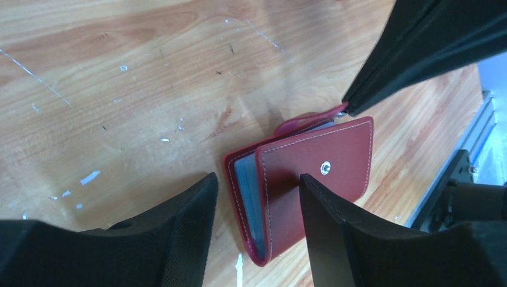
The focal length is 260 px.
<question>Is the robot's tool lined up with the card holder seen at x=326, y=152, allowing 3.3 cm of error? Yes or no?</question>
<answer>no</answer>
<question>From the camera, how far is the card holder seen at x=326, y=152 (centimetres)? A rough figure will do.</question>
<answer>17 cm</answer>
